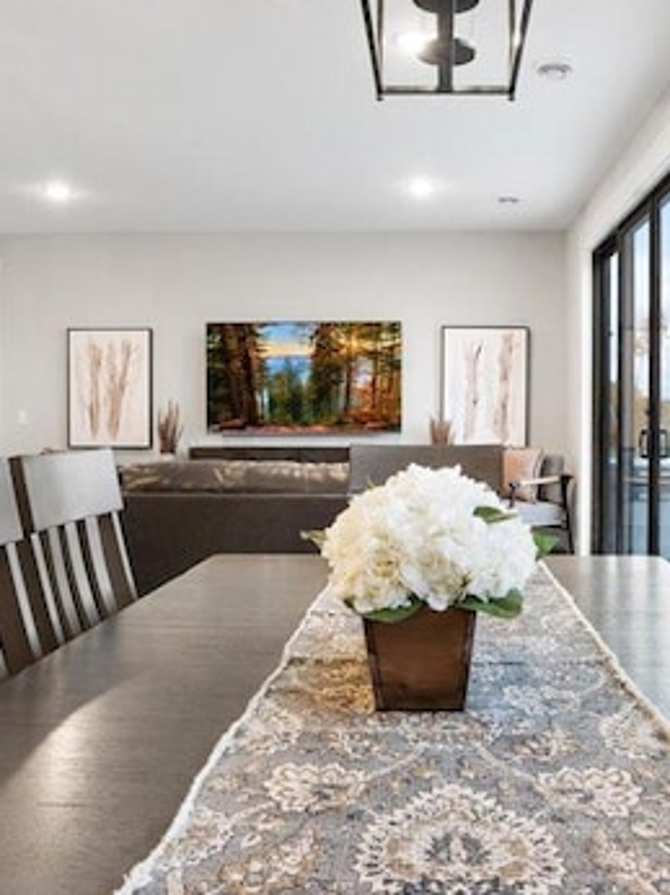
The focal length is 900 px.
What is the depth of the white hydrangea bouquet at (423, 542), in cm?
94.7
